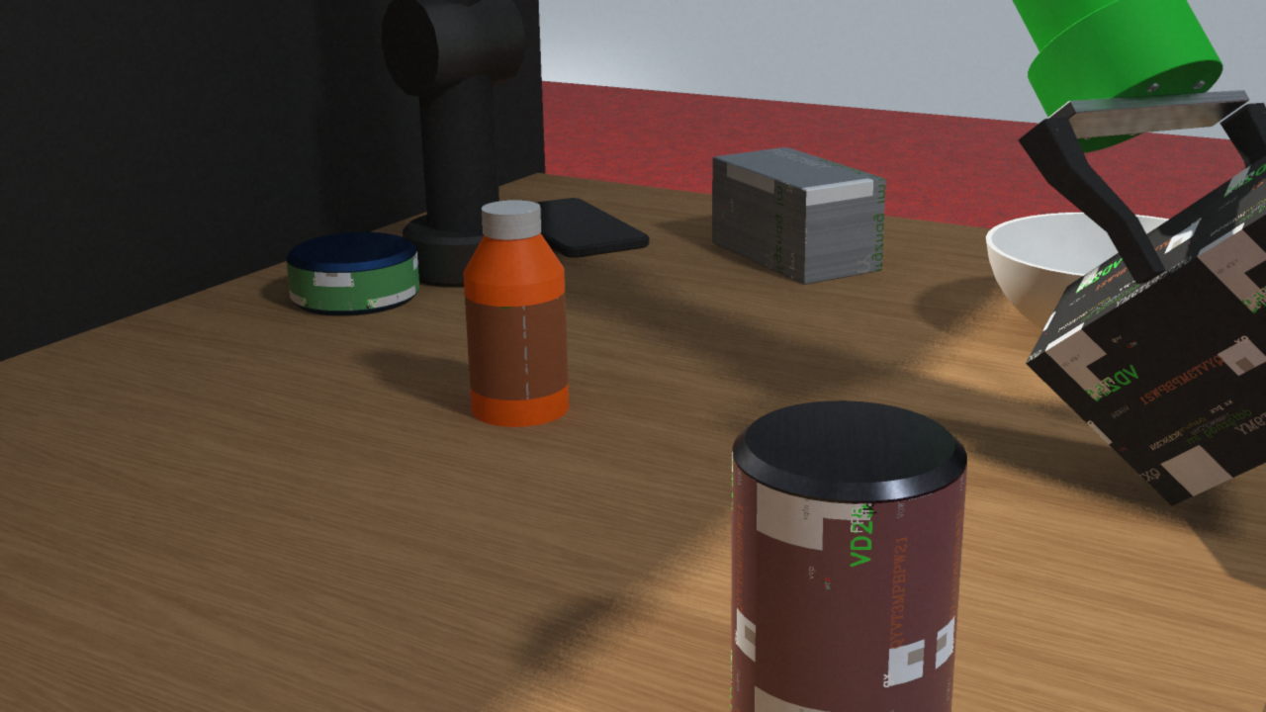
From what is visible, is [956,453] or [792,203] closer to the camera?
[956,453]

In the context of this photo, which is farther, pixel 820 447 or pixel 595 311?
pixel 595 311

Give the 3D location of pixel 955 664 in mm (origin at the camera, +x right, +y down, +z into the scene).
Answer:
(120, 114, 545)

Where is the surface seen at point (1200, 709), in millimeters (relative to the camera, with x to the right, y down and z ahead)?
(198, 124, 515)

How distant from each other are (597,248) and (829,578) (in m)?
0.645

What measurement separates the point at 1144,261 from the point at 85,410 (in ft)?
1.801

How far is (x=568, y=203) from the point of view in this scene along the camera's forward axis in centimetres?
118.3

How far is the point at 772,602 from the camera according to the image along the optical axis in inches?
18.01

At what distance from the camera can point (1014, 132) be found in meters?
5.278

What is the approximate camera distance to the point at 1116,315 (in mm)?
611

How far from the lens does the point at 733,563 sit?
478 mm

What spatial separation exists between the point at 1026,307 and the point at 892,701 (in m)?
0.447

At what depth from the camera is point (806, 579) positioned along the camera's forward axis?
44.7cm

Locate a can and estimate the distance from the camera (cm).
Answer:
(845, 560), 44.1 cm

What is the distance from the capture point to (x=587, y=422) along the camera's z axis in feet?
2.530

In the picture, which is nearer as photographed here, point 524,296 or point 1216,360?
point 1216,360

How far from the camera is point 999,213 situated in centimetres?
420.6

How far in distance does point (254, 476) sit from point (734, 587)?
1.053ft
